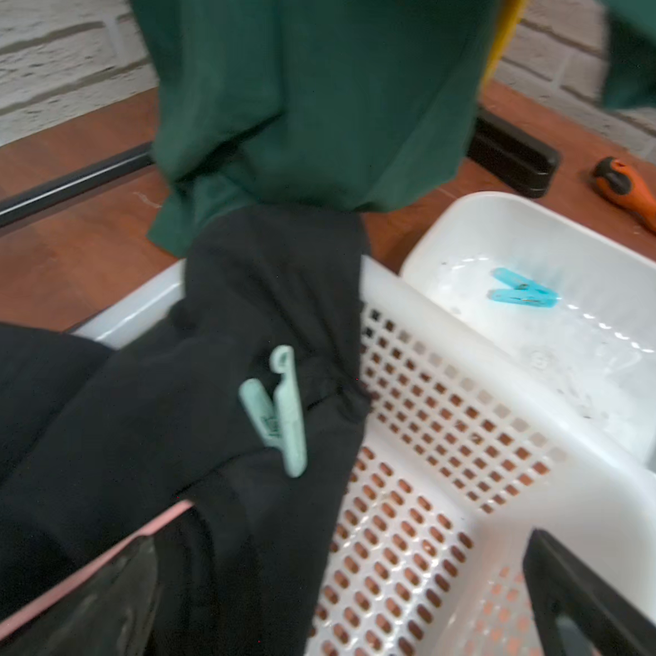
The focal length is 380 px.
**Robot, how far are your fingertips from the white basket located at (479, 464) in inches? Just the number.**
6.2

